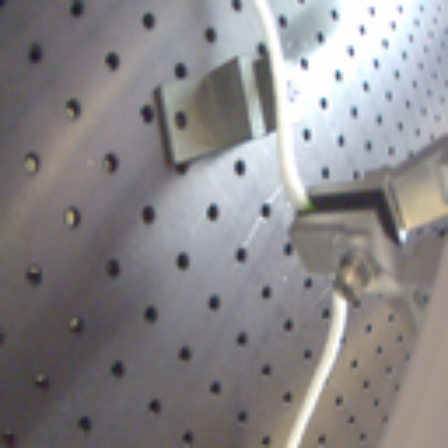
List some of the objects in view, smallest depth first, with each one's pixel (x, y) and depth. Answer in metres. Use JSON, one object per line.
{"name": "white cable", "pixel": [288, 169], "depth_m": 0.153}
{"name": "metal bracket", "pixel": [229, 106], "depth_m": 0.169}

